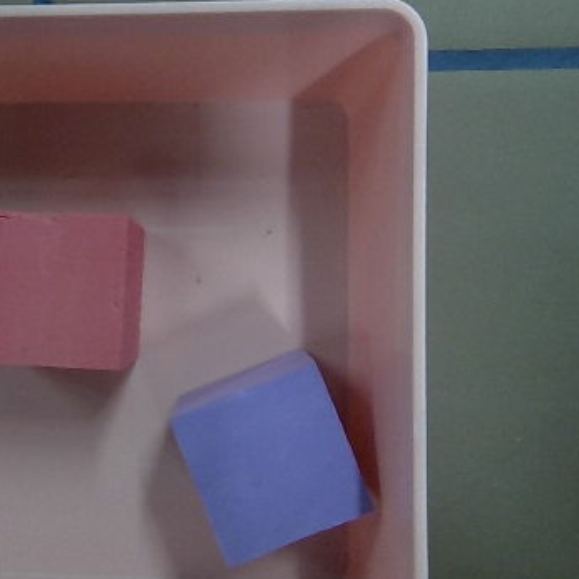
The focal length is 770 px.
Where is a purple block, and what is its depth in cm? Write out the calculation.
Pixel: (261, 437)
Edges: (196, 485), (342, 427)
Size in the image = sqrt((342 - 196)**2 + (485 - 427)**2) = 157 px
Physical size ~ 6.1 cm
Depth = focal length * physical size / size in the image = 770 * 6.1 / 157 = 29.9 cm
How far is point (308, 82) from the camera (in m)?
0.339
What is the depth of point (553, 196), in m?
0.357
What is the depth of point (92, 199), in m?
0.367
